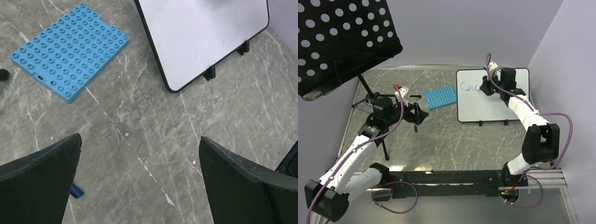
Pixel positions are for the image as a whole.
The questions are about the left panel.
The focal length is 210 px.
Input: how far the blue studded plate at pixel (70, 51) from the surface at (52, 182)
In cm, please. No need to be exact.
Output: about 34 centimeters
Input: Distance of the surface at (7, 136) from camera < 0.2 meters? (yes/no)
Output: no
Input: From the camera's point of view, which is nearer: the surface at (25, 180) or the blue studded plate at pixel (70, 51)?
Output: the surface at (25, 180)
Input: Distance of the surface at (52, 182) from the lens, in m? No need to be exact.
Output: about 0.10 meters
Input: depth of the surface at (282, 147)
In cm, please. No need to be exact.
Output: about 48 centimeters
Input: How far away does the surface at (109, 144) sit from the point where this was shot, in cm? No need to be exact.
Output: about 37 centimeters
